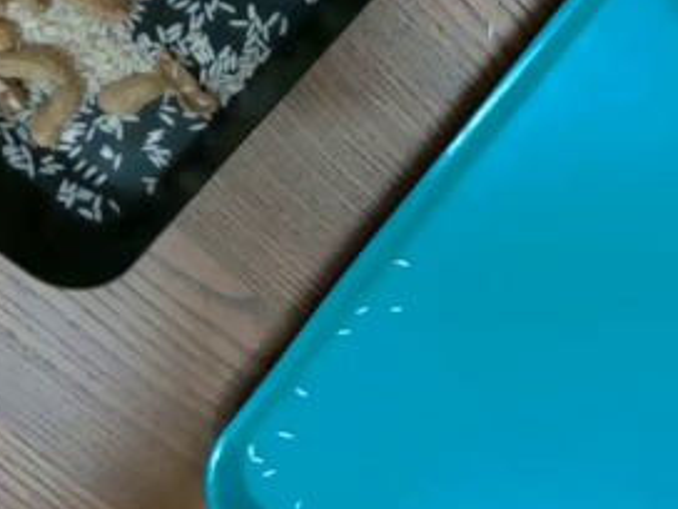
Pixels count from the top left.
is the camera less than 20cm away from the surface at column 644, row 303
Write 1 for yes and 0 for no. 0
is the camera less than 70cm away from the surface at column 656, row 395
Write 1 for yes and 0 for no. 1
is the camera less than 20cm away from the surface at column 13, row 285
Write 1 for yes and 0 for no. 0
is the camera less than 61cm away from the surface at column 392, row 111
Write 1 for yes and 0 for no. 1
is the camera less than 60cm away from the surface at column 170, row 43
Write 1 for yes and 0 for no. 1
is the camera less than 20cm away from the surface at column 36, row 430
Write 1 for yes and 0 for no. 0
